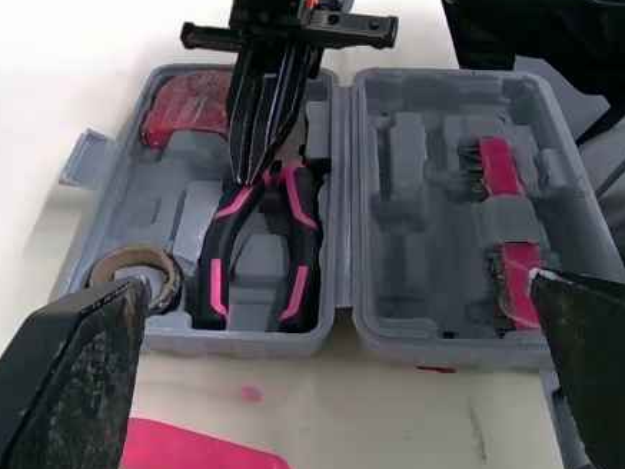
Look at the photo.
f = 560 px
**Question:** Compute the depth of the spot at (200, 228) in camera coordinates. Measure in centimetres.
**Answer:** Approx. 26.5 centimetres.

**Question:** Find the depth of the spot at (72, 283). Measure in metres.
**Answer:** Approx. 0.239 metres.

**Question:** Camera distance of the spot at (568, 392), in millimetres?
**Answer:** Approx. 93 millimetres.

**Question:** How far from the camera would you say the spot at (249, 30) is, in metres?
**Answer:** Approx. 0.269 metres.

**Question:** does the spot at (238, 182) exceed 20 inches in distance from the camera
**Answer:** No.

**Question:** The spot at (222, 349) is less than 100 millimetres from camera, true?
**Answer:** No.

